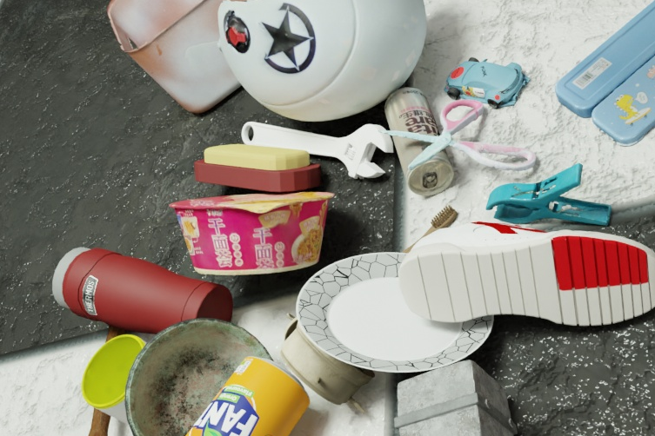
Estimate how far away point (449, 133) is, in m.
0.857
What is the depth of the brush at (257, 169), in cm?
99.3
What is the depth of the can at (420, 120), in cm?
91.7
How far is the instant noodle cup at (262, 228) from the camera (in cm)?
88.0
